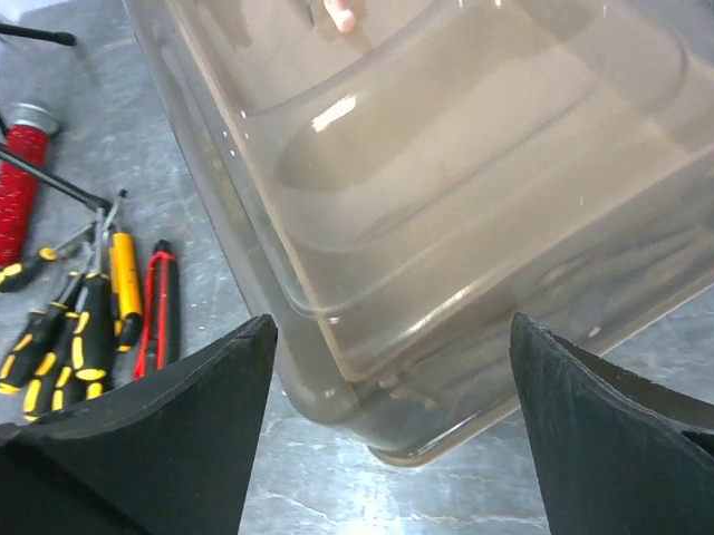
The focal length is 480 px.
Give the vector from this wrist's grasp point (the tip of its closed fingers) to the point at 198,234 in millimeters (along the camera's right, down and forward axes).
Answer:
(-167, -50, 343)

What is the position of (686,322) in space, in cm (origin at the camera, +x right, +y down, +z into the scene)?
(21.2, 3.6, 29.1)

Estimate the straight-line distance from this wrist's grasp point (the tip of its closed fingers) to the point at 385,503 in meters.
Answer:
0.233

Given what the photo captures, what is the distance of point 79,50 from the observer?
2.339 ft

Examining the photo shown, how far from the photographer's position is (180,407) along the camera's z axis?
3.44 inches

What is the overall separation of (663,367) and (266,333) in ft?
0.884

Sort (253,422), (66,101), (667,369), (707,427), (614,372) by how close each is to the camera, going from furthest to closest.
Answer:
(66,101)
(667,369)
(253,422)
(614,372)
(707,427)

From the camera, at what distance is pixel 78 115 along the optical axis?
657mm

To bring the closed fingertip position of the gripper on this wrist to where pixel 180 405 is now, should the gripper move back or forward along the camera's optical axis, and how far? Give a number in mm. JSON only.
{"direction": "back", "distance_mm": 61}

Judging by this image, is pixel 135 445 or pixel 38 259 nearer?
pixel 135 445

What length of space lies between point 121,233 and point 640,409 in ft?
1.729

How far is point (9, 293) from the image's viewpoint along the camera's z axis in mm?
580

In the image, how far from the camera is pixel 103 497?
0.066m

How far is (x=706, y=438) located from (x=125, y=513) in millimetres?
77

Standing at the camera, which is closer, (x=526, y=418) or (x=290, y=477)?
(x=526, y=418)

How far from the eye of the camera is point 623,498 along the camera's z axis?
0.235ft

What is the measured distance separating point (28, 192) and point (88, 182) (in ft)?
0.259

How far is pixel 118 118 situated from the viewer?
619 mm

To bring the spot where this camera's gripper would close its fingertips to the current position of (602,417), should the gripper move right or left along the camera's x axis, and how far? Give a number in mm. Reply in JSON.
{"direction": "right", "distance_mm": 31}

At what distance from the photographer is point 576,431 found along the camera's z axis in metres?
0.091

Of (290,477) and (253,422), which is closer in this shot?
(253,422)

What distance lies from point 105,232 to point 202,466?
1.664 ft

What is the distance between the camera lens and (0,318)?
1.872 feet

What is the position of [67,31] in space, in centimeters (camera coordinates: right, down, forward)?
(-42.6, -34.9, 74.5)

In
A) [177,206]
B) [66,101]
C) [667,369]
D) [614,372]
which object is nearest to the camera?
[614,372]

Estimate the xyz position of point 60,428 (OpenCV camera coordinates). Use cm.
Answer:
(-4.0, 2.2, 6.9)
